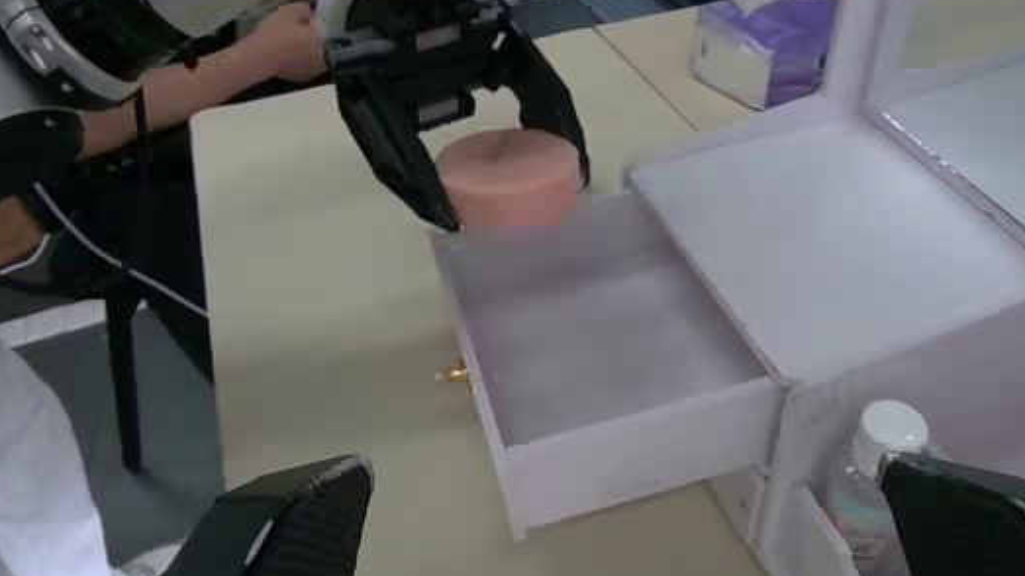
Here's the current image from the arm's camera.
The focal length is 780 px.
(1) Which side of the white cap at x=894, y=428 do I nudge, right or left, so it ends up closer to the middle of the image?
Solution: right
(2) Would a robot be mistaken if it reported that the white cap at x=894, y=428 appears left of the round pink compact in the camera image?
Solution: yes
(3) In OpenGL-style texture coordinates with v = 0 at the bottom of the image, which has the greater v, the round pink compact or the white cap at x=894, y=428?
Solution: the round pink compact
